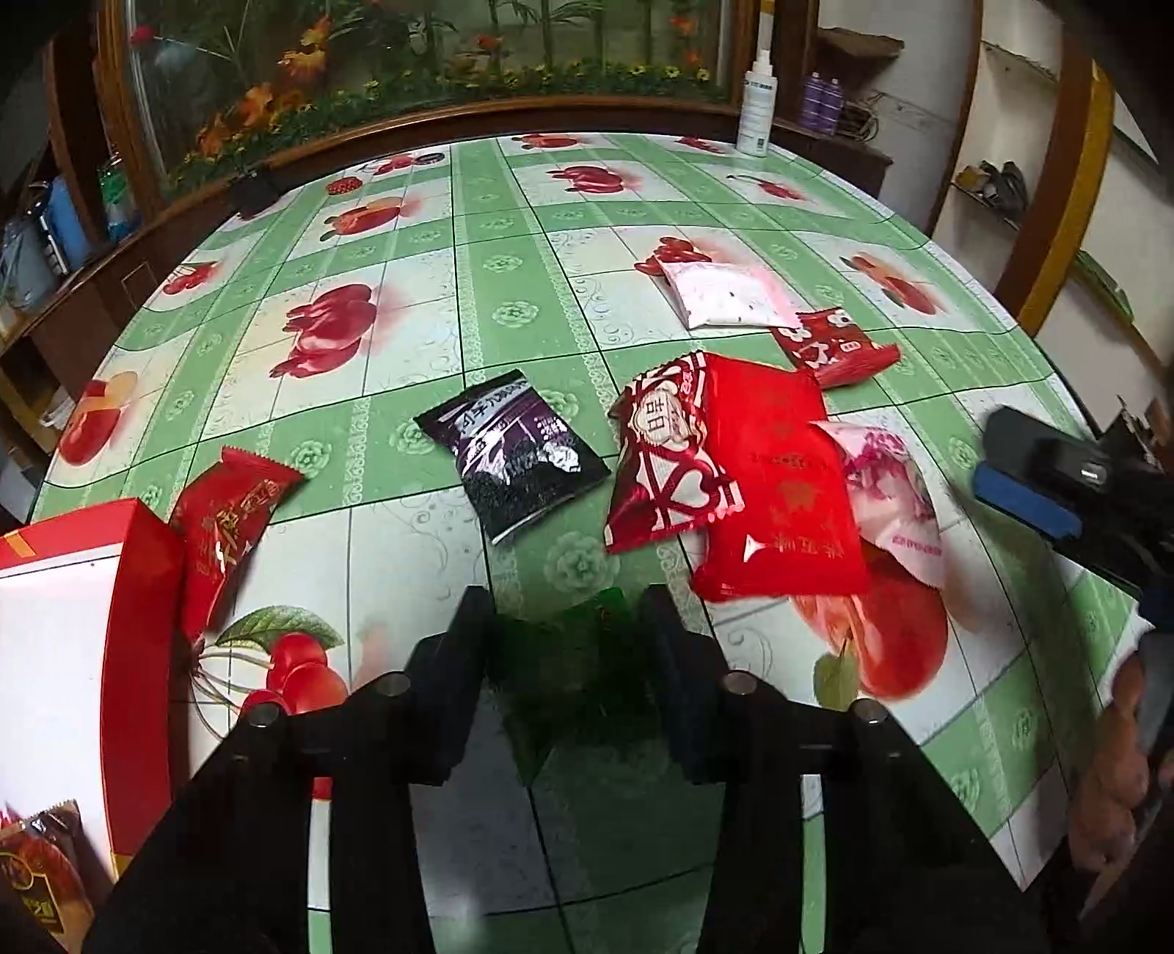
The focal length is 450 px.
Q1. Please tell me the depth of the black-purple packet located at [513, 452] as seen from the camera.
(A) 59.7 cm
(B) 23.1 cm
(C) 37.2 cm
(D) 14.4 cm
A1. D

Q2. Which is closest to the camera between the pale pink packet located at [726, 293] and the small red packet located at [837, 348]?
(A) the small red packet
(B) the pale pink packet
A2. A

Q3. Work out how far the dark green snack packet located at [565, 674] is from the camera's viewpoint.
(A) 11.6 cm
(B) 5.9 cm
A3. A

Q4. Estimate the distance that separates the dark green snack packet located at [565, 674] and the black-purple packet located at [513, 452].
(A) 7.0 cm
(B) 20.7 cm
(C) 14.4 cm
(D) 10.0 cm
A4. A

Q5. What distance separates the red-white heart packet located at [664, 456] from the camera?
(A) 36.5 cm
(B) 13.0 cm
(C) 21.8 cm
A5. B

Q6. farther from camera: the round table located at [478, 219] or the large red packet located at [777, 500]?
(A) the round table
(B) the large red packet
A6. A

